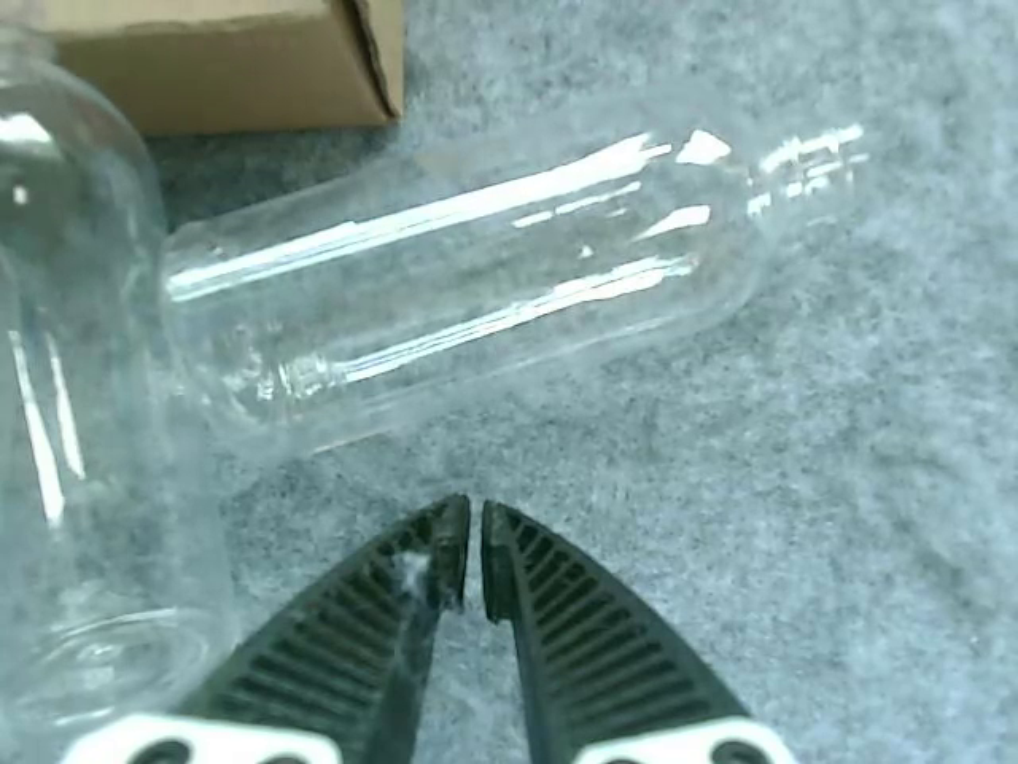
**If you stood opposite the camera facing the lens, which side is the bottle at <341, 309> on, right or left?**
right

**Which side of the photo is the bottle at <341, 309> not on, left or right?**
right

